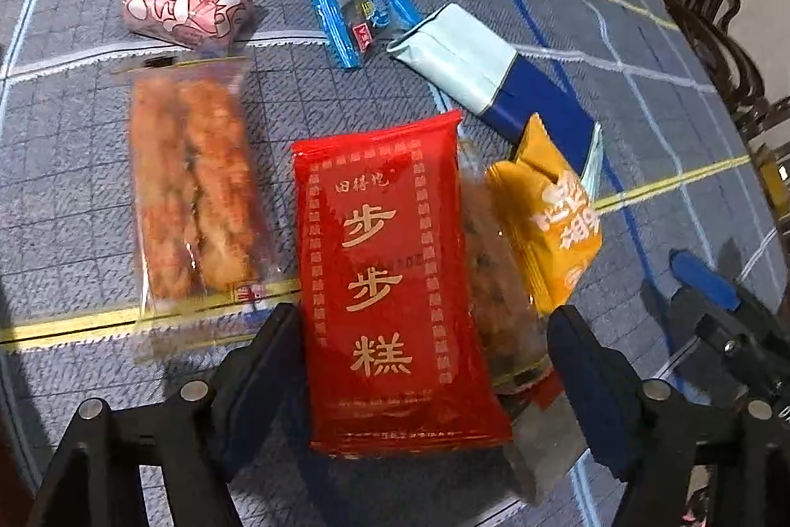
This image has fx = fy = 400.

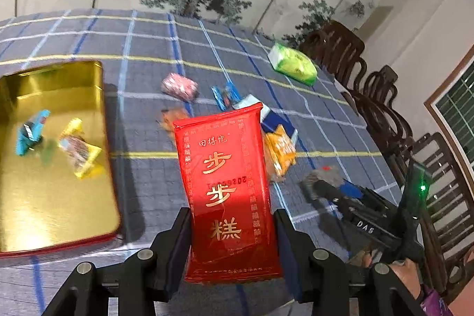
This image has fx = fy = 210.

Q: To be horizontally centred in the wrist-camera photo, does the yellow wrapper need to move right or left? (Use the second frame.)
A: right
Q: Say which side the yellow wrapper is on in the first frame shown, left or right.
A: right
